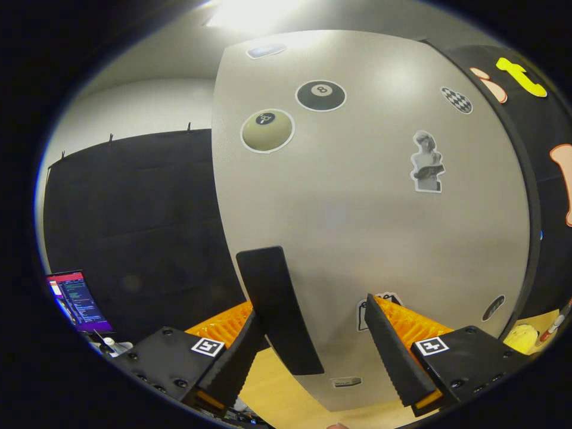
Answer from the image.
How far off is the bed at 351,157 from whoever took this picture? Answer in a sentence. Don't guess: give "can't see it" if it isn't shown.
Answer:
can't see it
What's the depth to the surface at 236,310? Answer in a sentence.
Answer:
It's 0.120 m away.
Could you tell me how far apart the surface at 314,316 and the partly hidden sticker at 361,310 really are? Tell me briefly. Don't guess: give "can't see it" if it isn't shown.
Answer:
Just about 0.042 m.
Tell me the distance between the surface at 426,225 and the surface at 282,350. Tell me briefly.
Answer:
Roughly 0.169 m in a straight line.
what depth is the grey statue-bust sticker at 428,162 at
Tell me briefly. Don't guess: give "can't see it" if it isn't shown.
Answer:
About 0.139 m.
Does this frame include the door handle?
Answer:
yes
